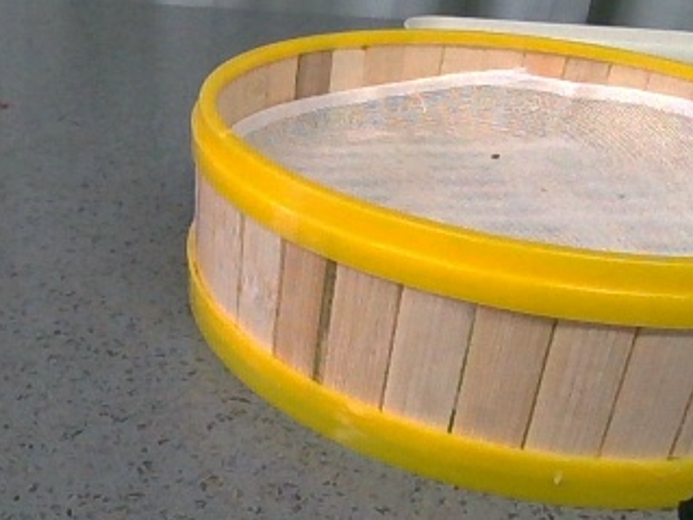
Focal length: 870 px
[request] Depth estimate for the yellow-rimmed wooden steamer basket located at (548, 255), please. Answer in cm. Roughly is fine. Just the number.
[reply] 19
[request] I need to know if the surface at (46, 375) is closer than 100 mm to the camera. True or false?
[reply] False.
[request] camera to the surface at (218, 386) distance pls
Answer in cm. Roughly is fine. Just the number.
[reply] 25
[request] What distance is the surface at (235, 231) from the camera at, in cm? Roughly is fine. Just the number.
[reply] 24
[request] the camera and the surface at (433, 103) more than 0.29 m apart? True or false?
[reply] True.
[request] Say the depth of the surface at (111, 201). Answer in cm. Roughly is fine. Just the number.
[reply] 36
